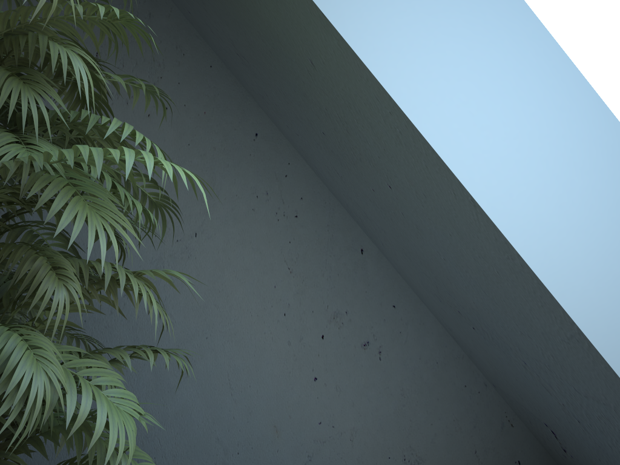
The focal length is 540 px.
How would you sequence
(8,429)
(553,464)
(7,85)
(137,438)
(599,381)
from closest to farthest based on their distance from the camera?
(7,85)
(8,429)
(599,381)
(137,438)
(553,464)

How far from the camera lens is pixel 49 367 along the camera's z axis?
82cm

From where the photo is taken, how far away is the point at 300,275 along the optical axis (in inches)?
83.0

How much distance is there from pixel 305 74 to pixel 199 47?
35.8 inches

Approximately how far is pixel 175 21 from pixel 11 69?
46.5 inches

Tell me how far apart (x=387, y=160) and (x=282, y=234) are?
0.88 meters

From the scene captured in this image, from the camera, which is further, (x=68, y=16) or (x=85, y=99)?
(x=85, y=99)

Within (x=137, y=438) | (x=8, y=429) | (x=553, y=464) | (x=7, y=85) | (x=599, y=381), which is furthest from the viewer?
(x=553, y=464)

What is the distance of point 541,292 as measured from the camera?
1079mm

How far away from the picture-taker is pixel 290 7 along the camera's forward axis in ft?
3.67

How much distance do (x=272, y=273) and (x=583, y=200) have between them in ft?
4.15

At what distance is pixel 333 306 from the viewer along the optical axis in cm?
212

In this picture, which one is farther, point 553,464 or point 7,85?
point 553,464

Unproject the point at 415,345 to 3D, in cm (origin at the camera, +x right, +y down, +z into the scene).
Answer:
(42, 45, 215)

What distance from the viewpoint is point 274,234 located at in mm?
2100

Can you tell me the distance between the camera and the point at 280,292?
6.88 ft

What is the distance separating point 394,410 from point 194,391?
0.79 metres

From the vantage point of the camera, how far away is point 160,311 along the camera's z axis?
1054 millimetres

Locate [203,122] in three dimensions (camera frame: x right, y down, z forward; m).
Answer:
(-0.41, -0.43, 2.08)

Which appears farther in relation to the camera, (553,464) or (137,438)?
(553,464)

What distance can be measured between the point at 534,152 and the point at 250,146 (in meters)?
1.26

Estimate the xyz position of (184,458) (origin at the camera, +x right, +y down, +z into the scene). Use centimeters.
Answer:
(-48, 86, 204)

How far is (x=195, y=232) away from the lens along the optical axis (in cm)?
206
